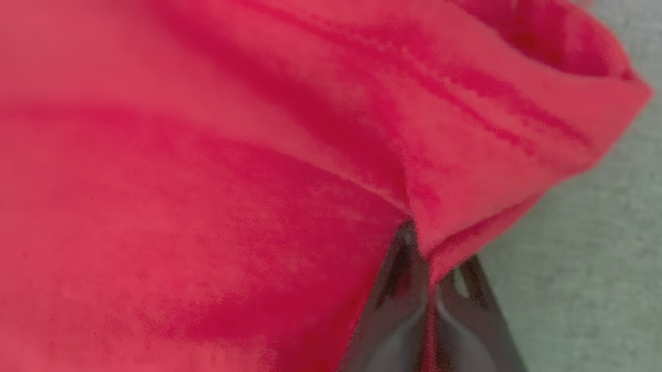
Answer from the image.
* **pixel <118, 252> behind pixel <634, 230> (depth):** 0.021 m.
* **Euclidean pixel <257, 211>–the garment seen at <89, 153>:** 0.037 m.
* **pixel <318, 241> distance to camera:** 0.104 m.
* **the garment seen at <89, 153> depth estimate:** 0.112 m.
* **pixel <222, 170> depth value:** 0.108 m.
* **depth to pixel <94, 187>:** 0.114 m.
